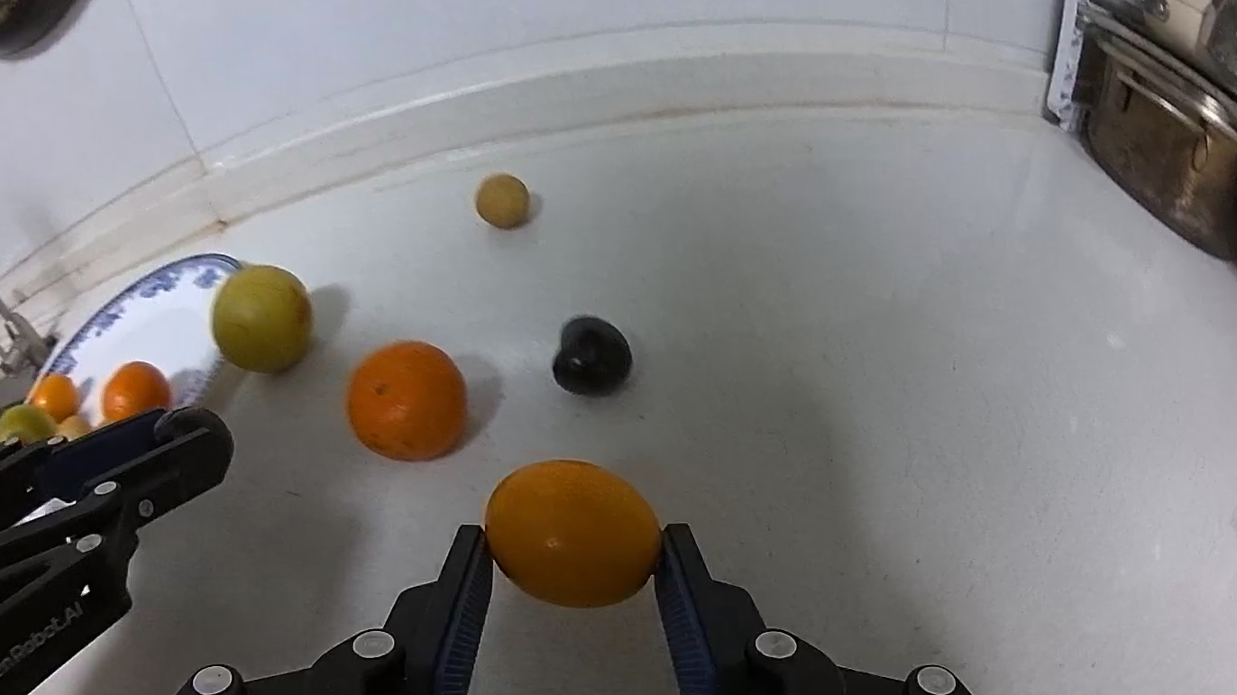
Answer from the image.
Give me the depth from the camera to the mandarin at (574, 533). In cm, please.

I'd estimate 10.2cm.

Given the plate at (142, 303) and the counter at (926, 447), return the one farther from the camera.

My answer is the plate.

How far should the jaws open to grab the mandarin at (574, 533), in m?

It measures about 0.036m.

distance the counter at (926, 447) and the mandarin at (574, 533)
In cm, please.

About 13.2cm, straight-line.

